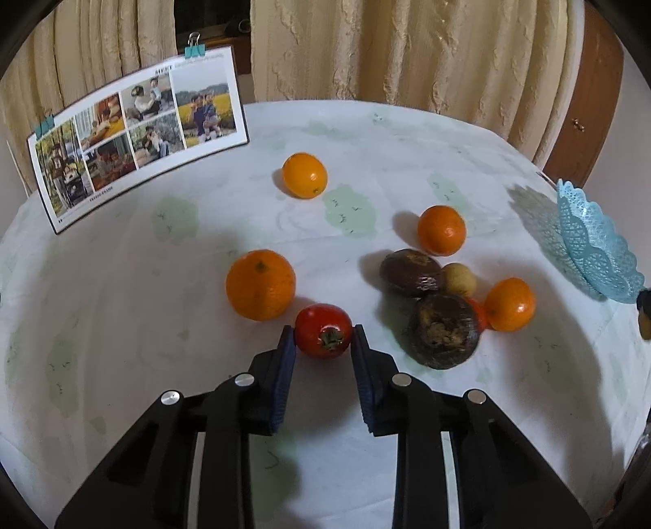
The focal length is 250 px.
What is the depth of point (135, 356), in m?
0.12
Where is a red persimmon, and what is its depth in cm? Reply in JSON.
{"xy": [322, 331], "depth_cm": 11.3}
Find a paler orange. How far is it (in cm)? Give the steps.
Pixel: (305, 175)
Opposite edges: (281, 178), (327, 173)
Apparent size = √((327 - 281)² + (178 - 173)²) = 46 px
Physical size ≈ 3.9 cm
Distance from the camera = focal length · physical size / apparent size = 250 · 3.9 / 46 = 21.2 cm
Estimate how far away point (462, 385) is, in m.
0.12
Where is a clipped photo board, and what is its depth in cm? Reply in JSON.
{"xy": [138, 134], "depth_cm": 20.0}
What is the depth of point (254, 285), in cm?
12.2
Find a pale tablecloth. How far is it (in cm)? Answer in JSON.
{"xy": [163, 285], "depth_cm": 14.9}
